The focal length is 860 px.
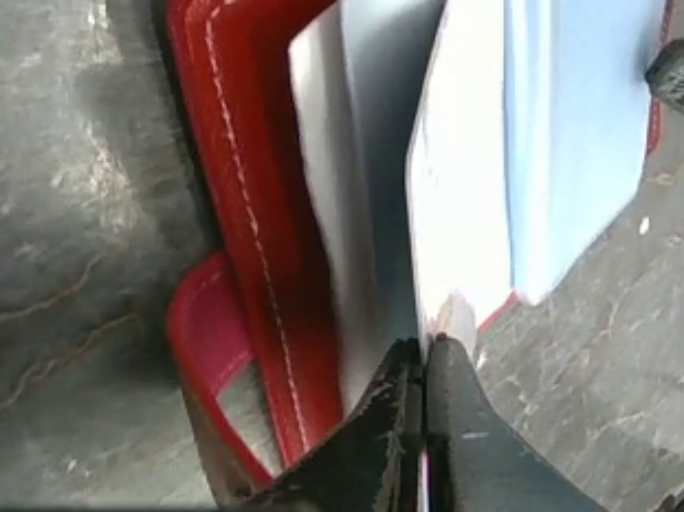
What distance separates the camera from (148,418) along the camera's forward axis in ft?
0.437

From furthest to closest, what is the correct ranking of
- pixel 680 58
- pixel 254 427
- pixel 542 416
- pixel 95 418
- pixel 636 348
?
pixel 636 348 → pixel 542 416 → pixel 680 58 → pixel 254 427 → pixel 95 418

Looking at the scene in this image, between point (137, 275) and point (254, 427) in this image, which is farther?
point (254, 427)

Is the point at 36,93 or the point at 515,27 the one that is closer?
the point at 36,93

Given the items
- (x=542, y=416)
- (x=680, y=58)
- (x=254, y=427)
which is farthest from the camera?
(x=542, y=416)

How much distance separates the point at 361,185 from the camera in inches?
5.59

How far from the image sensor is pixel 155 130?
119 mm

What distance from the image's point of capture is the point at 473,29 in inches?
6.06

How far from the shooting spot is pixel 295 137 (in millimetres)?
132

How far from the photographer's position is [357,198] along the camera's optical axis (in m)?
0.142

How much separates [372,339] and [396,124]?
0.039 m

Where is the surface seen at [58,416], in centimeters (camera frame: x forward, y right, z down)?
(12.1, -3.8, 2.2)

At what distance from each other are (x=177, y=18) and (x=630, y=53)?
129mm

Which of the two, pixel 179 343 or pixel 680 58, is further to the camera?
pixel 680 58

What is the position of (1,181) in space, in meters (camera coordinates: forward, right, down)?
(0.105, -0.039, -0.009)

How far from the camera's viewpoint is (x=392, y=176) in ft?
0.483

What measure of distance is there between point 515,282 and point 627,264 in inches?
3.63

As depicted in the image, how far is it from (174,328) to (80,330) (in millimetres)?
13

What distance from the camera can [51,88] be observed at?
0.106 meters

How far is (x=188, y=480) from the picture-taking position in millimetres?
144

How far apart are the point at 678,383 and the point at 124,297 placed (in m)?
0.308

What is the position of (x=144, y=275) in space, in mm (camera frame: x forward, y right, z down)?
(125, -27, 3)

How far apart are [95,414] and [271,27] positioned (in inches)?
2.35
